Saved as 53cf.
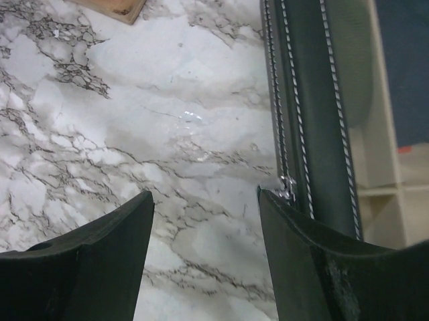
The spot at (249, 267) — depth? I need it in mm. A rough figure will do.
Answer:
Somewhere near 207 mm.
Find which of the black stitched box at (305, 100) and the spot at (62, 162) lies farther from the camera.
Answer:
The spot at (62, 162), it's more distant.
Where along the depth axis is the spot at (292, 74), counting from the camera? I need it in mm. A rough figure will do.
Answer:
Estimated at 137 mm.
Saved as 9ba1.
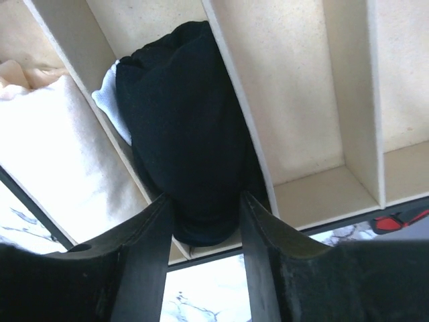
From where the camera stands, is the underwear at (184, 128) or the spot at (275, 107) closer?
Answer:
That would be the underwear at (184, 128).
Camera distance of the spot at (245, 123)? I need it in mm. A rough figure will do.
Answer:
The camera is 120 mm from the spot at (245, 123).
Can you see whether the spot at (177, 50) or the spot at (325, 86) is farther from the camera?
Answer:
Looks like the spot at (325, 86).
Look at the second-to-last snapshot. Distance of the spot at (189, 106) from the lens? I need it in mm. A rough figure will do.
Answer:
Around 228 mm.
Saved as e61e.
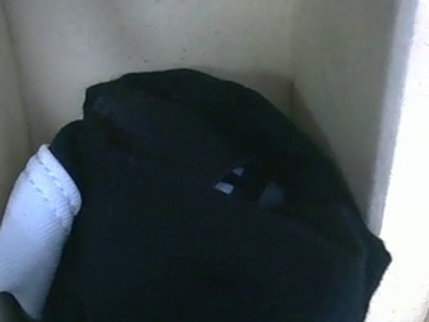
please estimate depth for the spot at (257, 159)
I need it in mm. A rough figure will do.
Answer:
About 105 mm.
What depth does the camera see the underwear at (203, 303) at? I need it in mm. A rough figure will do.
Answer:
94 mm, roughly.
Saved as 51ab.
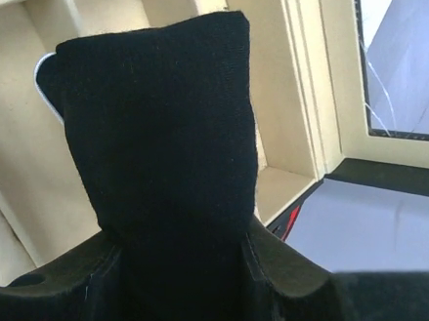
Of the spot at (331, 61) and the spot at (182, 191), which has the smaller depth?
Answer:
The spot at (182, 191) is closest.
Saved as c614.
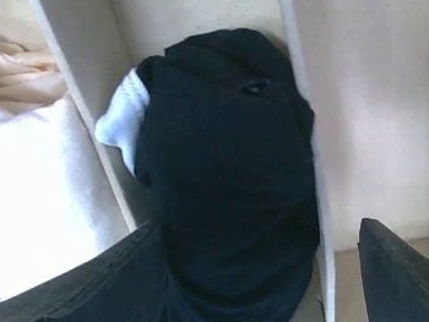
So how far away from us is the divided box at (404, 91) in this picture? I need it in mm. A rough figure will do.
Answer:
Its depth is about 176 mm.
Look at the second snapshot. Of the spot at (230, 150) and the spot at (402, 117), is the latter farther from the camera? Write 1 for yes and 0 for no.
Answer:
1
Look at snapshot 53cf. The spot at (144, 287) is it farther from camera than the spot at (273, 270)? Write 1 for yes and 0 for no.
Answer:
1
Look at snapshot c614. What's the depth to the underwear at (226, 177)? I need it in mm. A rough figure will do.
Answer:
139 mm.
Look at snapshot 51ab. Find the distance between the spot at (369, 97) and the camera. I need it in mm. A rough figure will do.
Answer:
The depth is 246 mm.
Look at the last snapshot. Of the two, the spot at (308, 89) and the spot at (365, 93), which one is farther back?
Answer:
Probably the spot at (365, 93).
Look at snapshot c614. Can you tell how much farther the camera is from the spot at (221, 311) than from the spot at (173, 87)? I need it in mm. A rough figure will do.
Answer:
Just about 22 mm.
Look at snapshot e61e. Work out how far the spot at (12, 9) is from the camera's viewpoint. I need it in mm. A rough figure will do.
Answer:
About 109 mm.
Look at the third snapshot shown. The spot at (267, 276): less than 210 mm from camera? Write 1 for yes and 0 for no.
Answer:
1
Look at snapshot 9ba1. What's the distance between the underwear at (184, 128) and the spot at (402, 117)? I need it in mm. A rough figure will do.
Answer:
The distance is about 141 mm.
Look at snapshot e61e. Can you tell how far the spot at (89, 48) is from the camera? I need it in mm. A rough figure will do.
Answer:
Somewhere near 116 mm.
